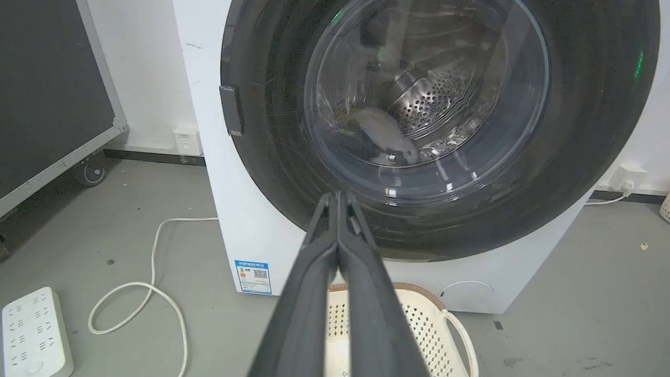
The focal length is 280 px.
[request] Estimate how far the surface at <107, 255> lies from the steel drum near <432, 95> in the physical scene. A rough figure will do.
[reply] roughly 90 centimetres
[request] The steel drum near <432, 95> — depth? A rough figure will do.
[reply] roughly 38 centimetres
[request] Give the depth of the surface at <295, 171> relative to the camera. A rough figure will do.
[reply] roughly 40 centimetres
